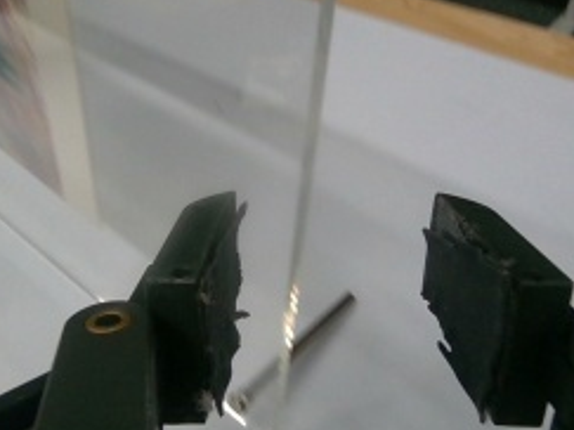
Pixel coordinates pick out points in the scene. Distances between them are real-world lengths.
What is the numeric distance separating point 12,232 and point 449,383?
0.722ft

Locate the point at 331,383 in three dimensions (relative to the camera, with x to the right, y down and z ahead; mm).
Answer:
(18, 66, 201)

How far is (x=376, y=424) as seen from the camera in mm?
190

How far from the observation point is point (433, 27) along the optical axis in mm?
412

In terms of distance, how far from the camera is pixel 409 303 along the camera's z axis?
224 millimetres

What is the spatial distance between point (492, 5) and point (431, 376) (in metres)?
1.75

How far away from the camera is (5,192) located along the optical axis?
281mm

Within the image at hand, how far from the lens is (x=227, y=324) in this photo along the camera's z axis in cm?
8.6

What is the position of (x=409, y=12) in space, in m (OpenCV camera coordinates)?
(0.103, -0.169, 0.429)

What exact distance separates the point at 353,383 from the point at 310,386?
0.02m

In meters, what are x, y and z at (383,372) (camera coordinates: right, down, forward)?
(0.038, 0.062, 0.203)

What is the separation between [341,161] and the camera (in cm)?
28.5

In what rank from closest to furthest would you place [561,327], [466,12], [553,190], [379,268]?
[561,327] < [379,268] < [553,190] < [466,12]

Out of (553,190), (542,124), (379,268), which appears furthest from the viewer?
(542,124)

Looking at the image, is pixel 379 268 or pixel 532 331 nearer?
pixel 532 331

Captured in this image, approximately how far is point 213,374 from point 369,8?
42.1 centimetres

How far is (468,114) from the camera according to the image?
0.31 meters

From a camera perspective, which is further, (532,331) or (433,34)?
(433,34)

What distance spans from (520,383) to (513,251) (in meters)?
0.02

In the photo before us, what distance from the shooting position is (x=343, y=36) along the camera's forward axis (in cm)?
37.3

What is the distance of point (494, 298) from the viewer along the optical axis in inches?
2.98

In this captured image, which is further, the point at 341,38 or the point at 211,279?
the point at 341,38

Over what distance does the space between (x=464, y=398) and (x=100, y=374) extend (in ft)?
0.56
